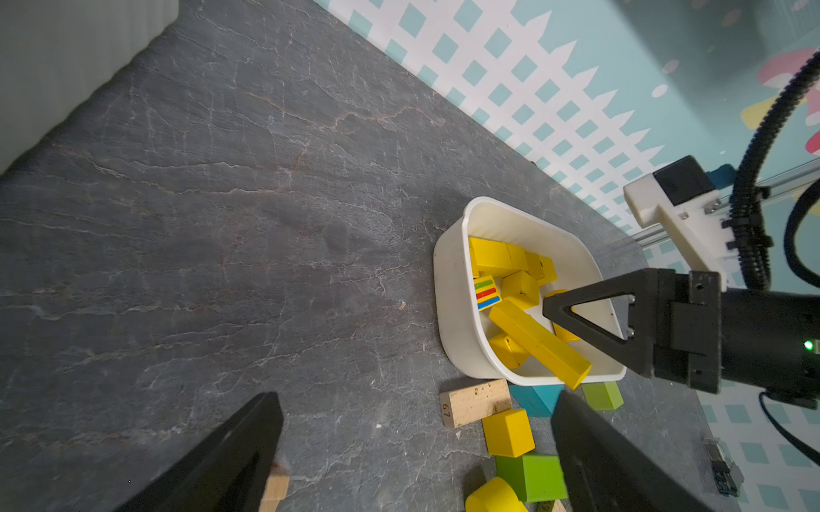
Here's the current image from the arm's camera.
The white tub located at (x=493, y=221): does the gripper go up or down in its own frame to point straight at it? Down.
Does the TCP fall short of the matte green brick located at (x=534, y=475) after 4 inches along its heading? No.
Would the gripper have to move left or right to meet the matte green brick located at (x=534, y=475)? Right.
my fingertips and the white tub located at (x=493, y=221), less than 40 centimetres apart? Yes.
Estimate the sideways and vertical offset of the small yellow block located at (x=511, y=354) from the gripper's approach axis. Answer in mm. Right: 95 millimetres / down: 125 millimetres.
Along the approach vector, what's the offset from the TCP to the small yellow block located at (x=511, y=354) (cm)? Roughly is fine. Approximately 14 centimetres.
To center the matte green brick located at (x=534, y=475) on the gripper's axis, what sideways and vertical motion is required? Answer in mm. Right: 98 millimetres / down: 172 millimetres.
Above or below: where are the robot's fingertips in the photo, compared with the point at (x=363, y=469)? Above.
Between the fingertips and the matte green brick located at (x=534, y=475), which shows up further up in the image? The fingertips.
